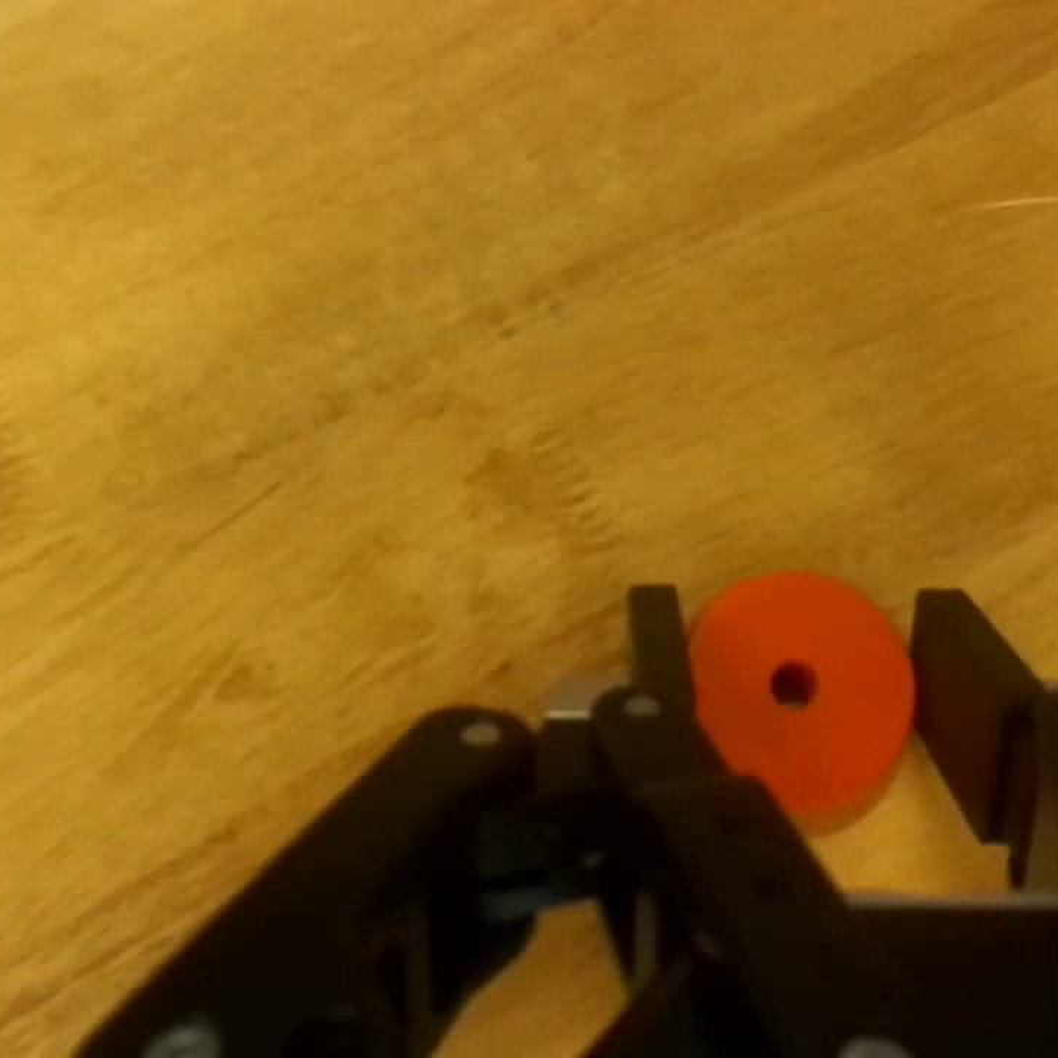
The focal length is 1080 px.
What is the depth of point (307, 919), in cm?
9.0
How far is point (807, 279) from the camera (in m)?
0.200
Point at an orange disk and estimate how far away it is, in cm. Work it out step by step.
Pixel: (805, 739)
Edges: (707, 604), (897, 766)
Size in pixels = √((897 - 707)² + (766 - 604)²) = 250 px
Actual size ≈ 3.8 cm
Depth = focal length · actual size / size in pixels = 1080 · 3.8 / 250 = 16.4 cm
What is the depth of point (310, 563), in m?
0.180
